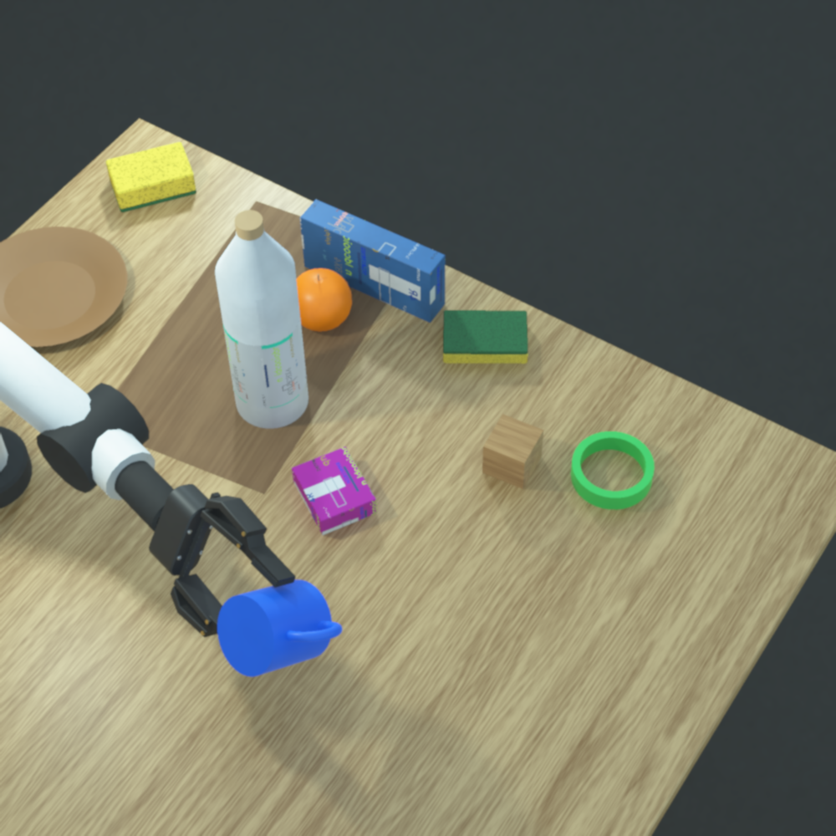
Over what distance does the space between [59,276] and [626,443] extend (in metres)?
0.759

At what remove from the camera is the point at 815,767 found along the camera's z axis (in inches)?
97.66

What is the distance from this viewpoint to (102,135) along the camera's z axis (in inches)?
130.72

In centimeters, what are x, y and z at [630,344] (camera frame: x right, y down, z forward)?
(38.2, -13.1, 297.8)

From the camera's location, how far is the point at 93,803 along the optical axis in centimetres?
169.7

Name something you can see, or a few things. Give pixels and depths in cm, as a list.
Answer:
- bottle (262,325): 183.4 cm

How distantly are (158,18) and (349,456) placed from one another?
74.97 inches

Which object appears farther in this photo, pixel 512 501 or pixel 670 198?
pixel 670 198

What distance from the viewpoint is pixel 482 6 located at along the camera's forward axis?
355.0 cm

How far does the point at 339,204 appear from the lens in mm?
3198

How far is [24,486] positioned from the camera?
6.318 ft

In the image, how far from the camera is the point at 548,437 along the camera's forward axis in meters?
1.973

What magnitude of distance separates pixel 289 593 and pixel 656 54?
2149 millimetres

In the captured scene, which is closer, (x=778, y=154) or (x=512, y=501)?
(x=512, y=501)

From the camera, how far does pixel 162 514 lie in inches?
66.42

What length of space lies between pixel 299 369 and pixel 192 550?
32.7 cm

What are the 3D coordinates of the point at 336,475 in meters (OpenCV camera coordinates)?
(-0.094, 0.066, 1.907)

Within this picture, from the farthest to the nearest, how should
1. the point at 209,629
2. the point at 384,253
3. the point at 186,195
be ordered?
the point at 186,195 → the point at 384,253 → the point at 209,629
